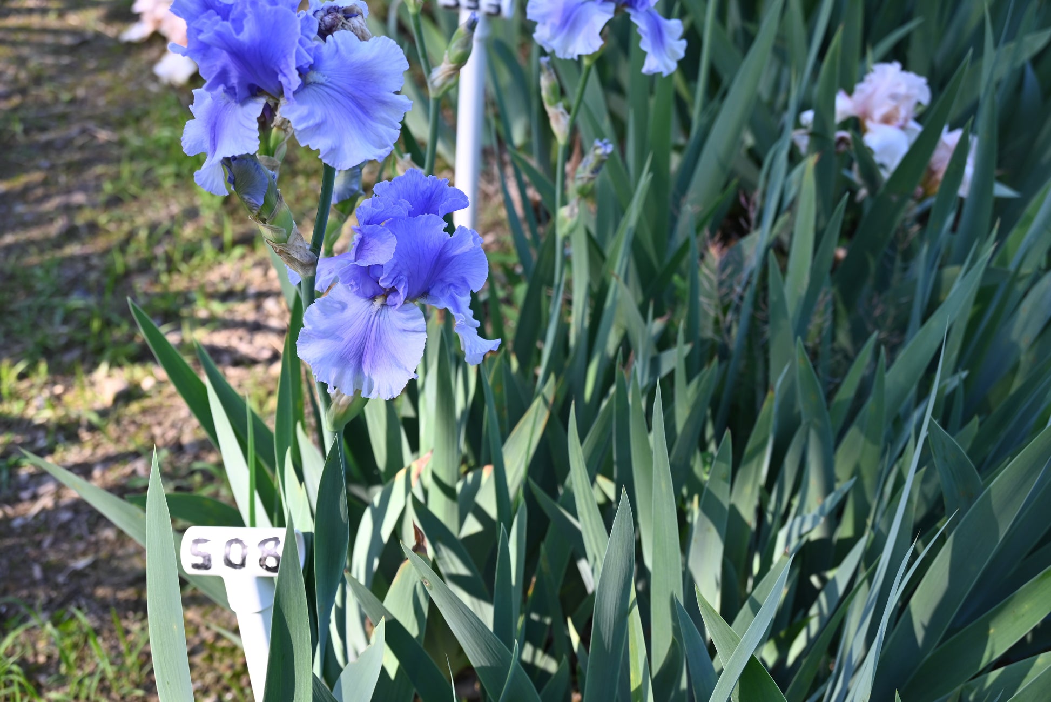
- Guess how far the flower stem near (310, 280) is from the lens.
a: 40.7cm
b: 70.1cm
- b: 70.1cm
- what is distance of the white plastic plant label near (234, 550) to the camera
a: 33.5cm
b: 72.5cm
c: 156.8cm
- b: 72.5cm
